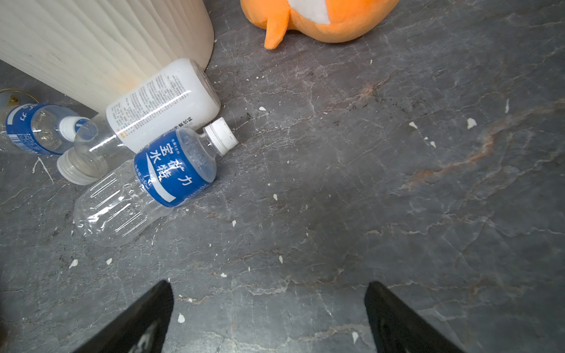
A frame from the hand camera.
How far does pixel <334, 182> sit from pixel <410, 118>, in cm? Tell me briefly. It comes to 9.9 cm.
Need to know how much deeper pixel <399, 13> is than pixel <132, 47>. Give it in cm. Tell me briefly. My estimate is 3.8 cm.
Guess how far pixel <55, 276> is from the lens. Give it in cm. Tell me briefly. Estimated at 24.0 cm.
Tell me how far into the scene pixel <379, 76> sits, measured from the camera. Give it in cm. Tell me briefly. 21.9 cm.
